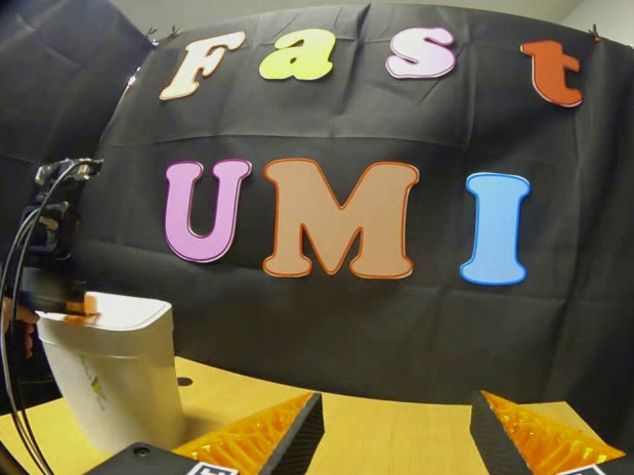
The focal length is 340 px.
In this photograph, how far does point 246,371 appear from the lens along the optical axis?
31.72 inches

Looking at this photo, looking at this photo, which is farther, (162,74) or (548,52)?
(162,74)

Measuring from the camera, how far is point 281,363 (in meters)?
0.78

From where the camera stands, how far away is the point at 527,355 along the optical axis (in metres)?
0.61

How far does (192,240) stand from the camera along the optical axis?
857mm

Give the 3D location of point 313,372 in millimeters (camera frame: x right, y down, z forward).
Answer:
(-19, 360, 751)

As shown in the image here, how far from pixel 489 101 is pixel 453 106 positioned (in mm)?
99

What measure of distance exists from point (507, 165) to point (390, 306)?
46.4cm

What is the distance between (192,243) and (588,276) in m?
0.99

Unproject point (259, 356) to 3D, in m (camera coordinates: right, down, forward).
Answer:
(-0.156, 0.330, 0.795)

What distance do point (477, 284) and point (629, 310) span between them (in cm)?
42.4

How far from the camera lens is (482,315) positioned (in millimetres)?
651

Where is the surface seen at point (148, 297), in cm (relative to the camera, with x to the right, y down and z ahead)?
(-50.4, 17.4, 88.3)

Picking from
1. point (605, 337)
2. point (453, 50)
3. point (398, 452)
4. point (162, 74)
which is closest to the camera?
point (398, 452)

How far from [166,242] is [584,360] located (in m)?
1.14

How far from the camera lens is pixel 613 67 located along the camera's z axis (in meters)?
0.63

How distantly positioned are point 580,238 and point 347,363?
25.43 inches

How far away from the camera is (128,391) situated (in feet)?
1.17

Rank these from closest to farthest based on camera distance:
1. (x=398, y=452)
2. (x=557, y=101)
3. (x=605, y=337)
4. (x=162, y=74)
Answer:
1. (x=398, y=452)
2. (x=605, y=337)
3. (x=557, y=101)
4. (x=162, y=74)

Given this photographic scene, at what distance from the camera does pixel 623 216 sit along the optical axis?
573 mm

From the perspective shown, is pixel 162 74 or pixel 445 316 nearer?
pixel 445 316

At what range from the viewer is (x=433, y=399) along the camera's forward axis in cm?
66.4

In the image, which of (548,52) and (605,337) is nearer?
(605,337)
